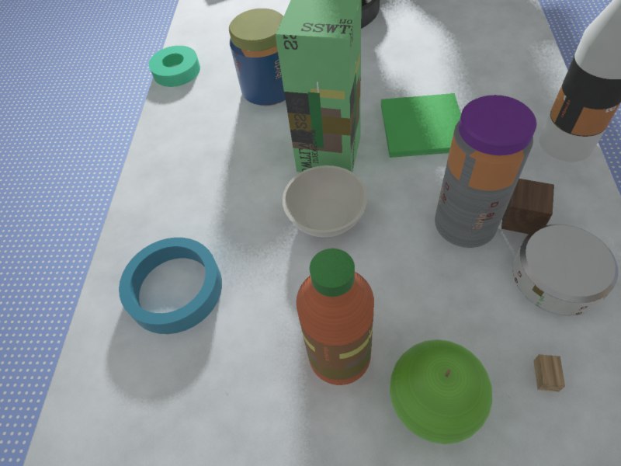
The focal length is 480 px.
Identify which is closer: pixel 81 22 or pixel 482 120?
pixel 482 120

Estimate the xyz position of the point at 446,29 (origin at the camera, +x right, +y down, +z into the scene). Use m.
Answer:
(0.202, -0.302, 0.716)

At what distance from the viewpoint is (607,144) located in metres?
1.40

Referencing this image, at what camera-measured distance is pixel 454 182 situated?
0.44 meters

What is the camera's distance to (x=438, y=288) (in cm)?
47.9

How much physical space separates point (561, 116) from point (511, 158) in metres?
0.18

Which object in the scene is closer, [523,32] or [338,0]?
[338,0]

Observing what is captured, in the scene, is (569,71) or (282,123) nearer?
(569,71)

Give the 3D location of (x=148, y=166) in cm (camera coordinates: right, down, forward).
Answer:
(-20.3, -8.3, 60.6)

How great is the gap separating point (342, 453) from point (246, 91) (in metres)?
0.45

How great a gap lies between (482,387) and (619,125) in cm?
140.7

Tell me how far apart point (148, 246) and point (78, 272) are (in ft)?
3.01

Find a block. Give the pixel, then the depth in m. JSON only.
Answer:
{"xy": [549, 373], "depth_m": 0.408}

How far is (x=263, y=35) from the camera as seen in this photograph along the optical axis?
573 millimetres

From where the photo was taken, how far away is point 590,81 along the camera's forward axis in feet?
1.55

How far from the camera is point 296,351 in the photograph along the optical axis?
1.489 ft

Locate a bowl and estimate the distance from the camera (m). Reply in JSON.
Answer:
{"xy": [324, 200], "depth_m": 0.547}

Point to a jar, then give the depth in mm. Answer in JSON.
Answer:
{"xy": [257, 55], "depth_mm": 582}

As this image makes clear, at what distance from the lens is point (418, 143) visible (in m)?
0.58

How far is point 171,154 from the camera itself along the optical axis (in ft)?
2.01
